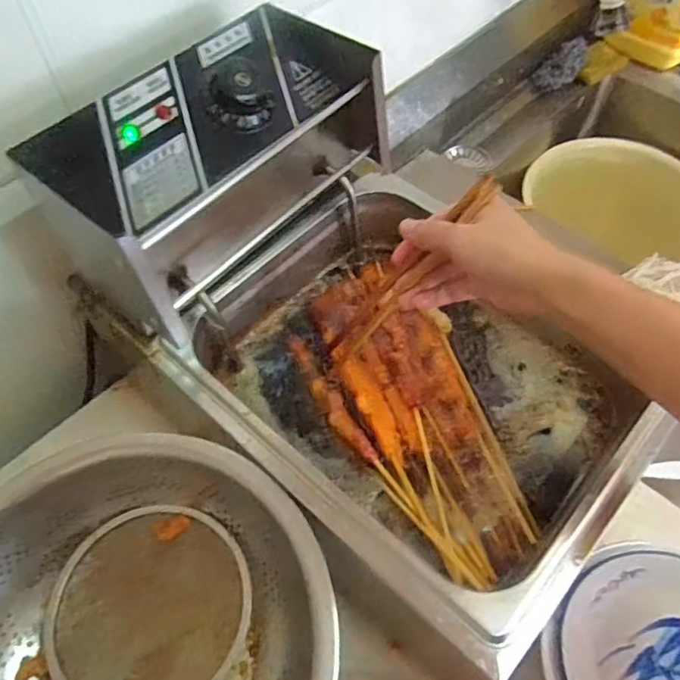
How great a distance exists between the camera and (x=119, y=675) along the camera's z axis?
408 mm

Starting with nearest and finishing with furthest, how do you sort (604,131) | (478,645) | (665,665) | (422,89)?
(478,645) < (665,665) < (422,89) < (604,131)

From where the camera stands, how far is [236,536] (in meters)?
0.443

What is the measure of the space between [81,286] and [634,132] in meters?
0.986

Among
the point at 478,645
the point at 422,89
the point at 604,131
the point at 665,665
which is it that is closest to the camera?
the point at 478,645

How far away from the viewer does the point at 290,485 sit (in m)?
0.400

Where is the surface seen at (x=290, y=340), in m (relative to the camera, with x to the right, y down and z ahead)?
(-0.045, 0.000, 0.538)

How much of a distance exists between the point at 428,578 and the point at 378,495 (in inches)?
3.92

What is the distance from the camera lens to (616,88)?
1.023 meters

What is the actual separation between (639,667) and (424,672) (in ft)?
0.518

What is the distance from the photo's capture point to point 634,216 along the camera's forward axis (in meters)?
1.057

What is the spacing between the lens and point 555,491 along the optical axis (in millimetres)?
456

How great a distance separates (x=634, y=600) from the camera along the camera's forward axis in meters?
0.425

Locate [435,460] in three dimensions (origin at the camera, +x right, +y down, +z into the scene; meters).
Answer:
(0.076, 0.096, 0.472)

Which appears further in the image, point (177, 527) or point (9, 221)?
point (9, 221)

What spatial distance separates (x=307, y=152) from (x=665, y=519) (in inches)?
18.53

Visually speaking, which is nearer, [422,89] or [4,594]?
[4,594]

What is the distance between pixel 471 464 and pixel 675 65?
896mm

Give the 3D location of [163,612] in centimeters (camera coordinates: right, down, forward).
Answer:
(-12.9, 20.0, 43.4)

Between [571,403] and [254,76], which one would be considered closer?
[254,76]

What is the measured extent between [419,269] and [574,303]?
0.127 m

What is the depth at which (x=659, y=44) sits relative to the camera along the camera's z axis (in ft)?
3.202

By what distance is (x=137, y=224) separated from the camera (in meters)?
0.404
